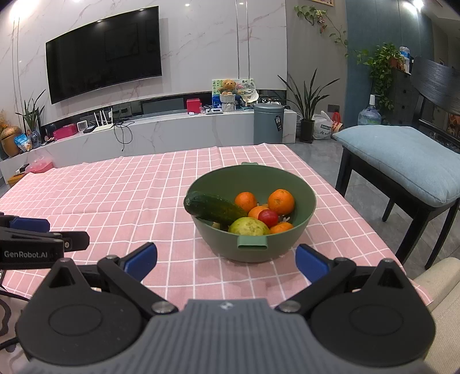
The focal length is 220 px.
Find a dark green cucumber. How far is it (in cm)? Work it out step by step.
Position in the image: (216, 209)
Edges: (212, 221), (218, 195)
Size in the image = sqrt((218 - 212)^2 + (221 - 195)^2) = 27 px
Real size ≈ 3.6 cm
Depth = focal length * real size / size in the image = 220 * 3.6 / 27 = 29.3 cm
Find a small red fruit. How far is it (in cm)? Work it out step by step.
Position in the image: (268, 217)
Edges: (261, 211), (277, 224)
Size in the image = sqrt((277 - 261)^2 + (224 - 211)^2) = 21 px
Real size ≈ 3.1 cm
Depth = focal length * real size / size in the image = 220 * 3.1 / 21 = 32.5 cm
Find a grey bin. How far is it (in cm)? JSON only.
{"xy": [269, 124], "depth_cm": 162.3}
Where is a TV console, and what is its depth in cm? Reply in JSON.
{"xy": [172, 129], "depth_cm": 176.1}
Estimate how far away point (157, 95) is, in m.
1.818
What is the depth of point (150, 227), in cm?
38.4
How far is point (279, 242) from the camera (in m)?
0.255
